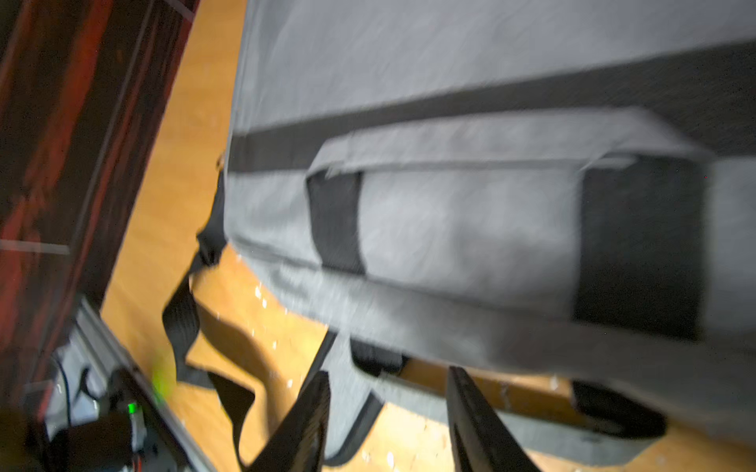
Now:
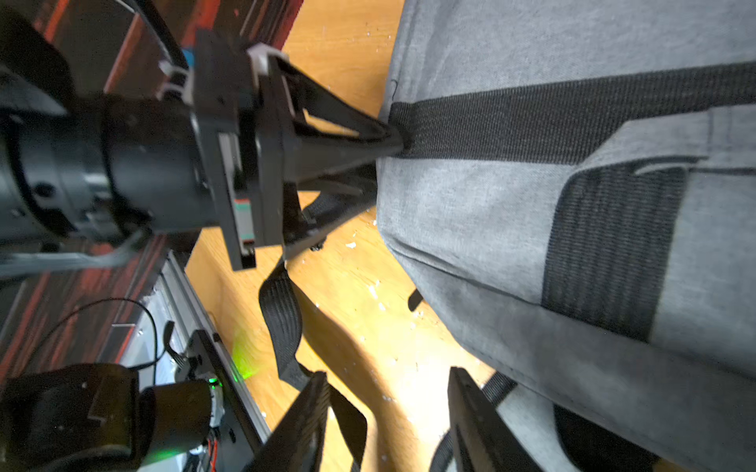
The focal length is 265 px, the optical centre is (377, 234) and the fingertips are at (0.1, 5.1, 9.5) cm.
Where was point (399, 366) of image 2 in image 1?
[279, 346]
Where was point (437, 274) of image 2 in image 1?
[265, 260]
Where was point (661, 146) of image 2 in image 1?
[332, 156]
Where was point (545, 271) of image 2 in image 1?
[314, 243]
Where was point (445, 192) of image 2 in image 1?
[269, 198]
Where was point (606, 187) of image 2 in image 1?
[324, 184]
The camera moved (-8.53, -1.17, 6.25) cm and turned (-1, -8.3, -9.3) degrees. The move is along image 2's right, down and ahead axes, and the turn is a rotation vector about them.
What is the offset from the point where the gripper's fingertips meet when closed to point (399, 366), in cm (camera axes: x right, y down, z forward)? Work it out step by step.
Same point in image 1: (279, 346)
Lens distortion: small
With the camera's turn undone = (279, 346) rotated by (1, 8.3, 9.3) degrees = (306, 322)
Disparity in x = 306 - 399 = -93 px
Pixels from centre = 306 - 377 = -71 px
Depth = (focal length * move right - pixels from centre * move ahead) / disparity = (265 * (-8.53) - (-71) * 6.25) / (-93) = (-2260.45 - (-443.75)) / (-93) = -1816.7 / (-93) = 19.5 cm
Right of the camera ≈ 1.7 cm
Down from the camera ≈ 9.2 cm
Offset = (right, down, depth) - fingertips = (1.7, 9.2, 19.5) - (0.1, 5.1, 9.5) = (1.6, 4.1, 10.0) cm
Between the fingers? no
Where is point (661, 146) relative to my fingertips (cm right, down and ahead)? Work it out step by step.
Same point in image 1: (332, 156)
Lens distortion: small
With the camera's turn undone = (332, 156) rotated by (1, 8.3, 9.3) degrees = (384, 149)
Disparity in x = 384 - 661 = -277 px
Pixels from centre = 384 - 377 = 7 px
Depth = (focal length * move right - pixels from centre * move ahead) / disparity = (265 * (-8.53) - 7 * 6.25) / (-277) = (-2260.45 - 43.75) / (-277) = -2304.2 / (-277) = 8.3 cm
Right of the camera ≈ 8.9 cm
Down from the camera ≈ -2.6 cm
Offset = (right, down, depth) - fingertips = (8.9, -2.6, 8.3) - (0.1, 5.1, 9.5) = (8.8, -7.7, -1.2) cm
Between the fingers? no
